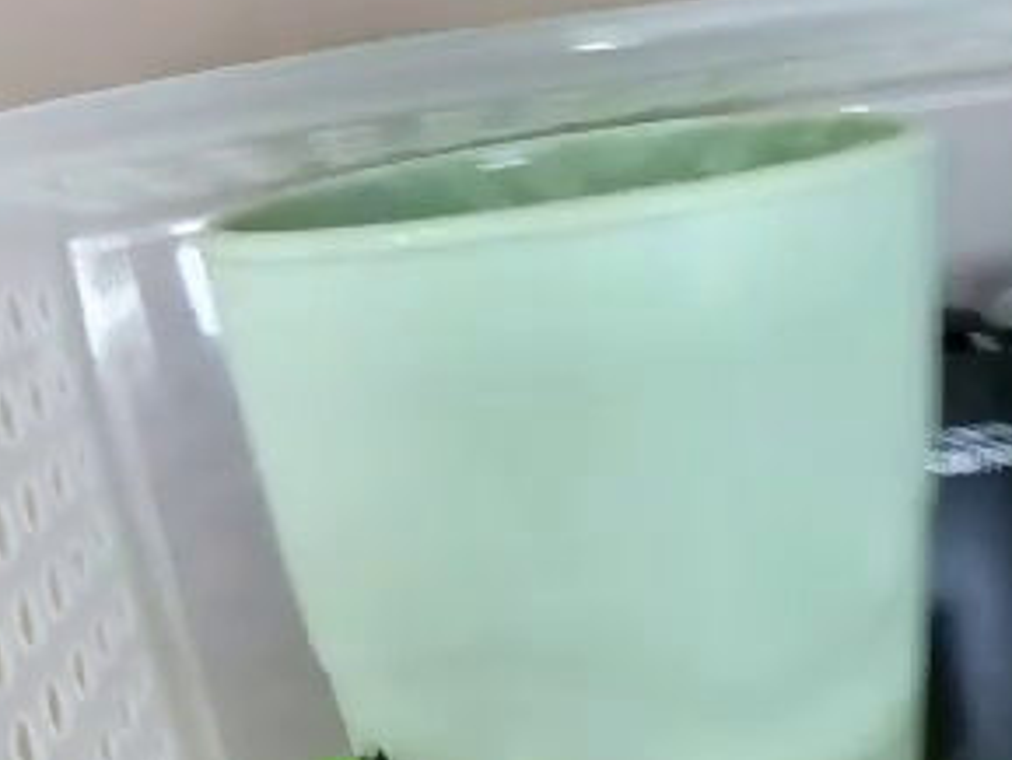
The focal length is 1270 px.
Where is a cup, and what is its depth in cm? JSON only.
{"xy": [586, 390], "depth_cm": 10.6}
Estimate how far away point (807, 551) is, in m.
0.119
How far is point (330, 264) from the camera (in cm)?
10.0
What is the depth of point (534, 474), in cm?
10.9
